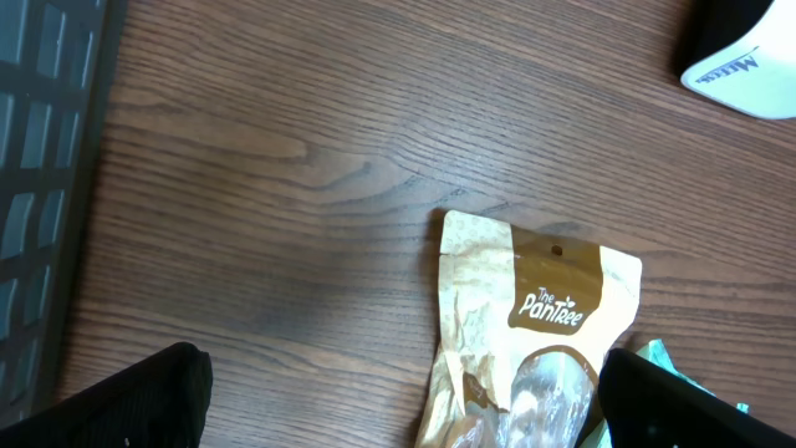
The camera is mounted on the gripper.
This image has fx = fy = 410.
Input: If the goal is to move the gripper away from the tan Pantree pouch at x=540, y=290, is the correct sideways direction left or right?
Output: left
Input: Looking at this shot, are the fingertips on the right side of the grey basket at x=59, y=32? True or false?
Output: true
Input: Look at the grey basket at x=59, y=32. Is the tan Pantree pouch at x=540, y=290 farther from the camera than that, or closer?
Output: farther
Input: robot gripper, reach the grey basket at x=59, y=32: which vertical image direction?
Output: up
